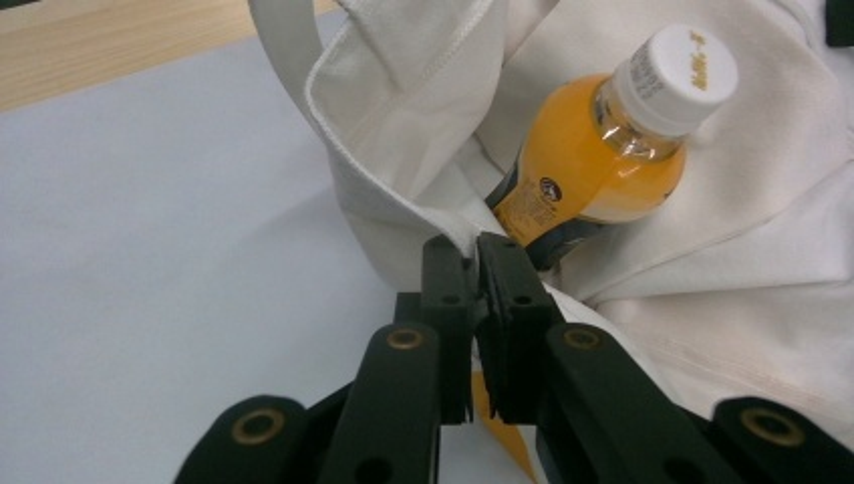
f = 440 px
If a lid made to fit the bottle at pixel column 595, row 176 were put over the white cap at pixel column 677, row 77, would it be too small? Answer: no
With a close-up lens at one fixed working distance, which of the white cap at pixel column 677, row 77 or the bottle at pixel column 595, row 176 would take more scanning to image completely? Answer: the bottle
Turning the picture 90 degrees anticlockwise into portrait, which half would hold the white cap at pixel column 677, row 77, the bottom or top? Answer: top
